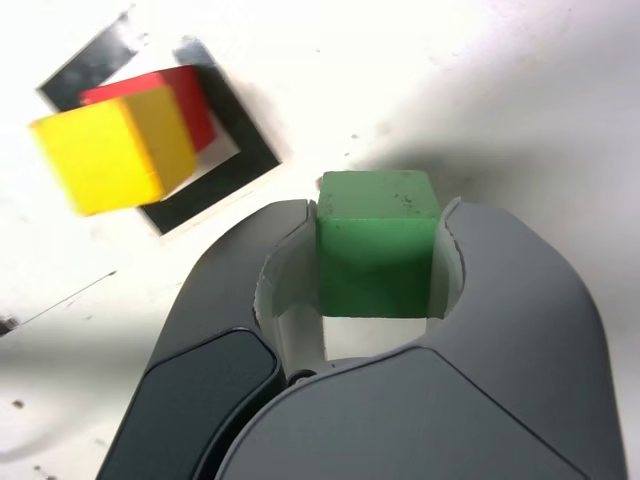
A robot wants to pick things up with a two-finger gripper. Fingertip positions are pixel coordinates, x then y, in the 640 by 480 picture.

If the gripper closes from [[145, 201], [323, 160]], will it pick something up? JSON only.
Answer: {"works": false, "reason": "finger_hits_object"}

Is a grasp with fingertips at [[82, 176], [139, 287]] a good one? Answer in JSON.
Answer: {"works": false, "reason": "slips"}

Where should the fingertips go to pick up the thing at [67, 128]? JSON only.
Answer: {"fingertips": [[89, 51], [179, 217]]}

